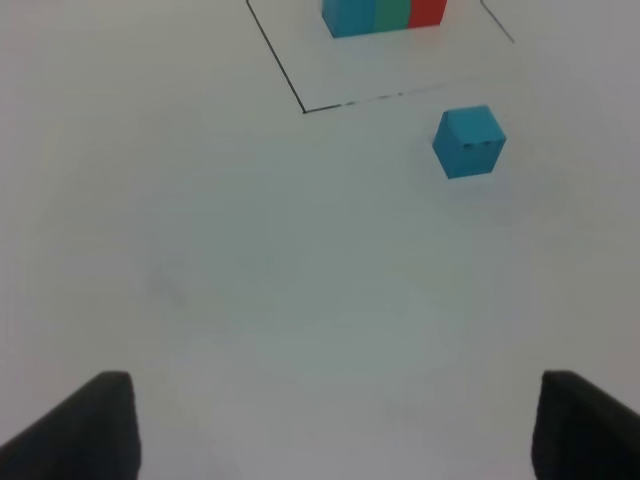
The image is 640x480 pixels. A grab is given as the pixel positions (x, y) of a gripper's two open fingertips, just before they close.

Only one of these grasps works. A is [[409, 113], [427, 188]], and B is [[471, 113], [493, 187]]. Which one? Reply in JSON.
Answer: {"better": "B", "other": "misses"}

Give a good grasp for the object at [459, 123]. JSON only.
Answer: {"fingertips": [[419, 162], [511, 137]]}

